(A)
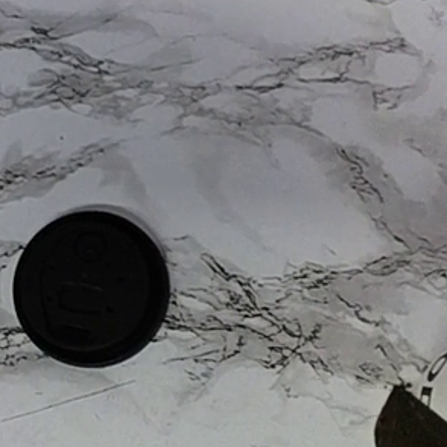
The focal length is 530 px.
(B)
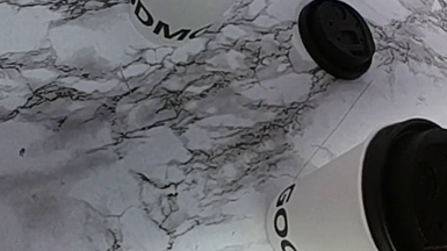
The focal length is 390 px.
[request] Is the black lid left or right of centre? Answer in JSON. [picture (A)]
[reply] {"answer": "left"}
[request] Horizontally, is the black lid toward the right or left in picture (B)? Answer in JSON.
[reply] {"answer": "right"}
